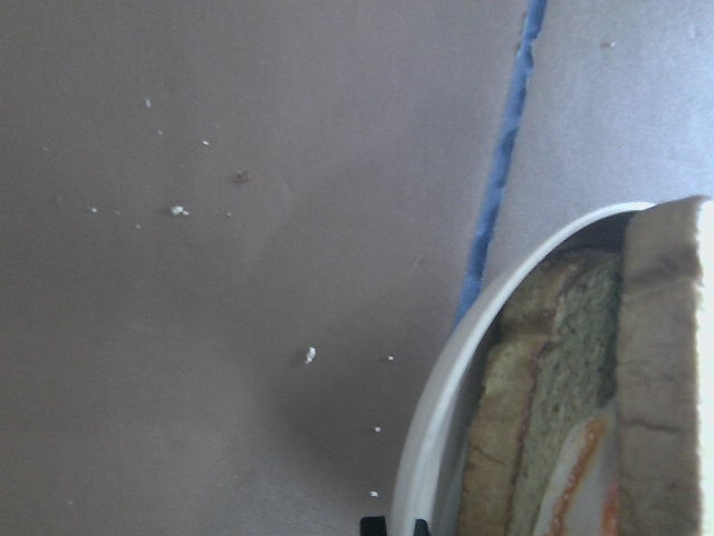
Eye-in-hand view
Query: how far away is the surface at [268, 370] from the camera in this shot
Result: 7.6 in.
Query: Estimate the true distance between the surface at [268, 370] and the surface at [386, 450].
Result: 2.5 in.
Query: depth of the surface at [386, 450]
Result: 8.6 in.
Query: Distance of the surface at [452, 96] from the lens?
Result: 8.3 in.
